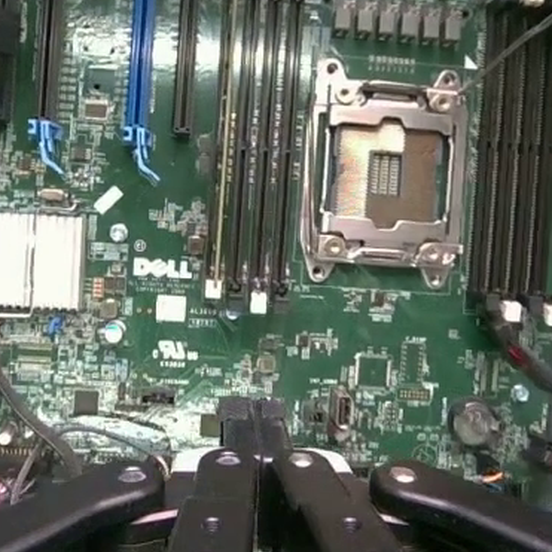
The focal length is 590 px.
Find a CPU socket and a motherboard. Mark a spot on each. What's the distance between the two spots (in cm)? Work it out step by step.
CPU socket: pixel (384, 162), depth: about 27.4 cm
Motherboard: pixel (252, 189), depth: about 27.1 cm
Offset in the image plane: about 6.4 cm
Depth offset = 27.4 - 27.1 = 0.3 cm
Total distance = sqrt(offset in the image plane^2 + depth offset^2) = sqrt(6.4^2 + 0.3^2) = 6.4 cm
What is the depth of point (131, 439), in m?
0.270
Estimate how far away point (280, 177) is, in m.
0.268
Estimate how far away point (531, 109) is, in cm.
27.6
